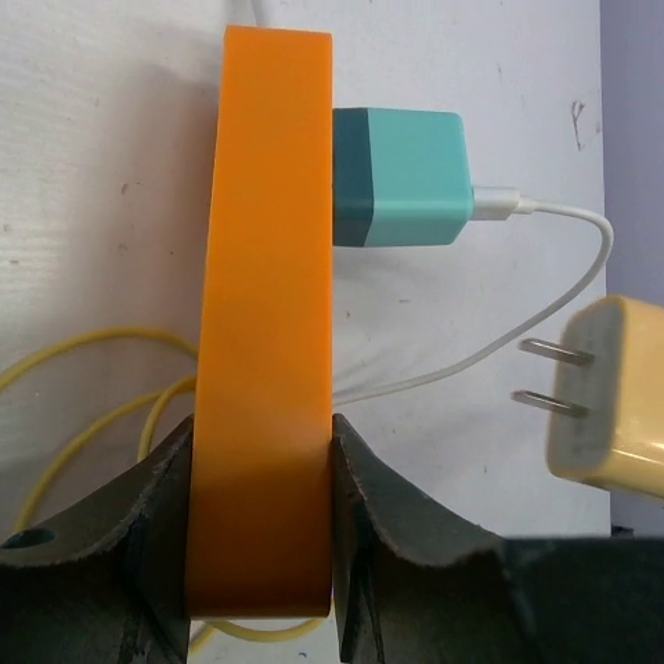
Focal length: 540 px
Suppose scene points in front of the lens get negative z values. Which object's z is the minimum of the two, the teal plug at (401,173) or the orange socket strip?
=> The teal plug.
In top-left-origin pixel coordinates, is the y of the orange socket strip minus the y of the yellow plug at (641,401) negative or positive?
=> Positive.
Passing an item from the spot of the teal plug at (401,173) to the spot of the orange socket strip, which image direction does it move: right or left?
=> Left.
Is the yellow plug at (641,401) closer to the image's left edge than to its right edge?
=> No.
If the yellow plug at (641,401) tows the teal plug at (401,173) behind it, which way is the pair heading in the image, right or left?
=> Right.
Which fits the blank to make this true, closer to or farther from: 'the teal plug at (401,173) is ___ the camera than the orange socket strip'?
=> Farther from.
